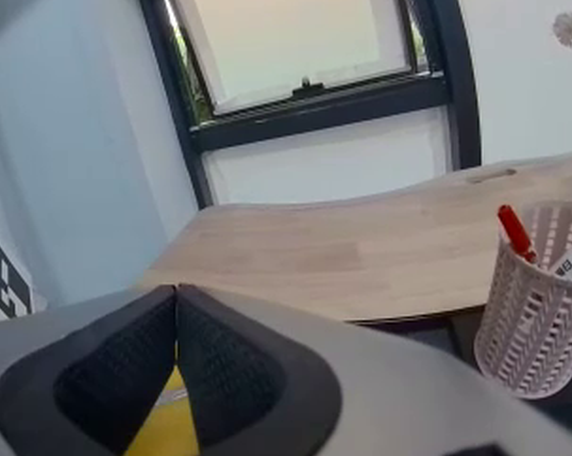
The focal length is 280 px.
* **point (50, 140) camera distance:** 73.5 centimetres.
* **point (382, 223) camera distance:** 56.3 centimetres.
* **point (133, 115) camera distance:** 68.0 centimetres.
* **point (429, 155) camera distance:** 98.3 centimetres.
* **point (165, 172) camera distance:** 84.6 centimetres.
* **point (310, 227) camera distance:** 59.7 centimetres.
